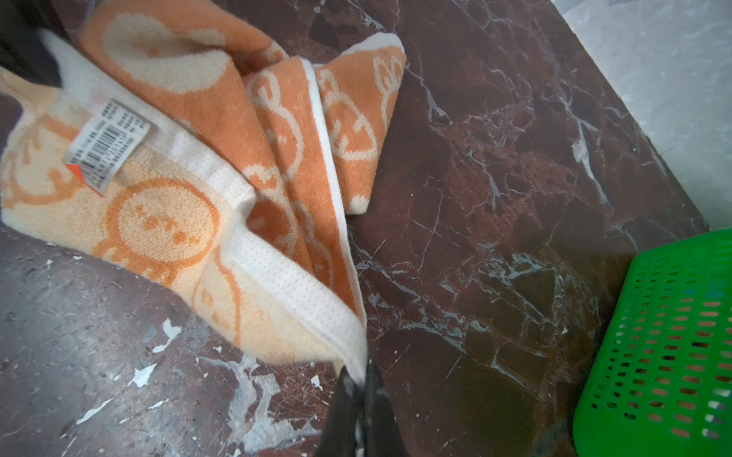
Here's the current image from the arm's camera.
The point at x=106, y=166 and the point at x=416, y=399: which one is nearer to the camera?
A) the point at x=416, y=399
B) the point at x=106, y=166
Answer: B
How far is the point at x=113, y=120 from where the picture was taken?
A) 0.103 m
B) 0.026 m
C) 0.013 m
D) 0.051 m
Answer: A
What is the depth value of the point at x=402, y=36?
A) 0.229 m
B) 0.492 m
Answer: A
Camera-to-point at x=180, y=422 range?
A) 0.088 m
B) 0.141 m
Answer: B
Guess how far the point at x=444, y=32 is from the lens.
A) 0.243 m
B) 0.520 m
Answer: A
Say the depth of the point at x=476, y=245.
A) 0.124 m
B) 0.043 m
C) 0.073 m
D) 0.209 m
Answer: D
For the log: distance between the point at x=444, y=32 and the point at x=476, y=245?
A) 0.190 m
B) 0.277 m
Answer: A
